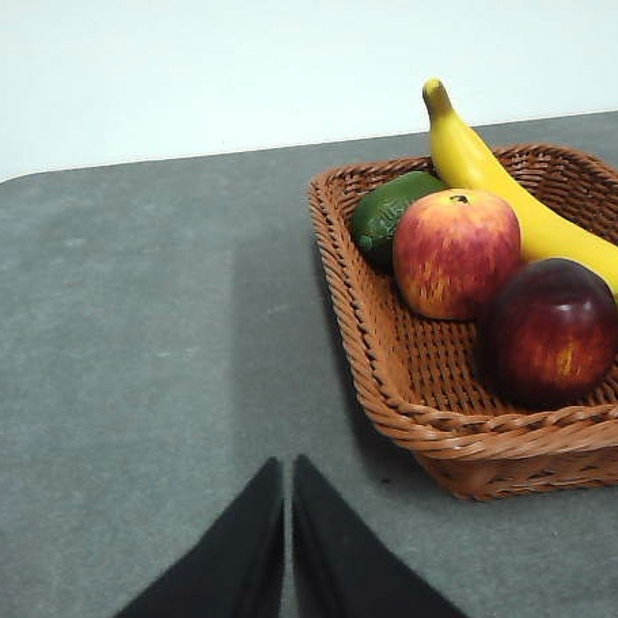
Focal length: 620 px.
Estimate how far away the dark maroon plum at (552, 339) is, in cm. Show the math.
True size ≈ 5.9 cm
Edge pixels: (501, 288), (598, 385)
Size in the image = √((598 − 501)² + (385 − 288)²) = 137 px
Distance = focal length × true size ÷ size in the image = 620 × 5.9 ÷ 137 = 26.7 cm
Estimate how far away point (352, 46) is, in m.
0.665
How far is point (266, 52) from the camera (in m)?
0.660
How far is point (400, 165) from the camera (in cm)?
44.3
